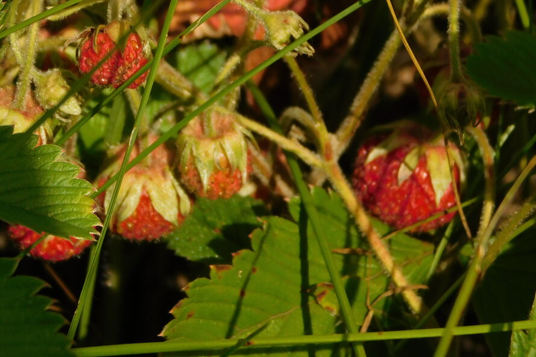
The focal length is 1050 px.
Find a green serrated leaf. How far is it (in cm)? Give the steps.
Pixel: (292, 282)
Opposite edges: (166, 327), (428, 245)
Apparent size = sqrt((428 - 166)**2 + (327 - 245)**2) = 275 px
Actual size ~ 4.0 cm
Distance = focal length * actual size / apparent size = 1050 * 4.0 / 275 = 15.3 cm
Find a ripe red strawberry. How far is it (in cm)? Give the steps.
Pixel: (409, 177)
Opposite edges: (354, 171), (460, 183)
Apparent size = sqrt((460 - 354)**2 + (183 - 171)**2) = 107 px
Actual size ~ 1.6 cm
Distance = focal length * actual size / apparent size = 1050 * 1.6 / 107 = 15.7 cm
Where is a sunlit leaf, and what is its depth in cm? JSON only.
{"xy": [0, 179], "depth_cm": 13.0}
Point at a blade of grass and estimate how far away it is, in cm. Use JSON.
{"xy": [151, 72], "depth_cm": 13.4}
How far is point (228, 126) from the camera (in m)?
0.154
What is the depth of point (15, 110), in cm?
14.1
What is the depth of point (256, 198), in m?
0.170
